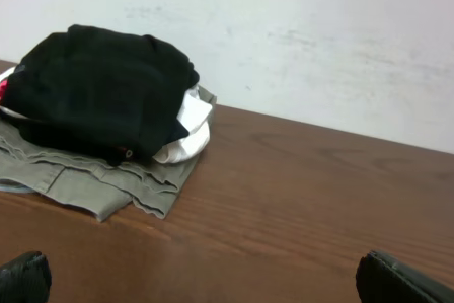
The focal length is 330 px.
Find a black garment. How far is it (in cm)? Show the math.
Position in the image: (98, 82)
Endpoints: (14, 72), (180, 103)
Apparent size = sqrt((180 - 14)**2 + (103 - 72)**2) = 169 px
Physical size ~ 18.0 cm
Depth = focal length * physical size / apparent size = 330 * 18.0 / 169 = 35.1 cm
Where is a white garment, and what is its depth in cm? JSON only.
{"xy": [181, 150], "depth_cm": 37.6}
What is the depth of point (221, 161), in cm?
45.1
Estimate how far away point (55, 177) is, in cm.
32.4
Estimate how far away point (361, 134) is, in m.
0.61
